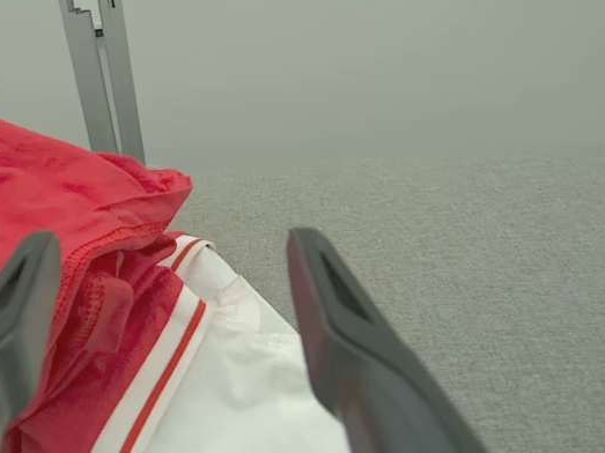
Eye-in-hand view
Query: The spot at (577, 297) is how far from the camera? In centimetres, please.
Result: Its depth is about 33.7 centimetres.
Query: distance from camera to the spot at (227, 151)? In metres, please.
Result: The camera is 0.791 metres from the spot at (227, 151).
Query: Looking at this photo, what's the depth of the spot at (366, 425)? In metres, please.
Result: About 0.080 metres.
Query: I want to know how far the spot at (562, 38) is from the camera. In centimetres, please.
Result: Estimated at 76.6 centimetres.
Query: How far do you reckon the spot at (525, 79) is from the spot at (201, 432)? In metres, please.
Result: ~0.695 metres
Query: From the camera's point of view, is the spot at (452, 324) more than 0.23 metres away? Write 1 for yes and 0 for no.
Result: 1
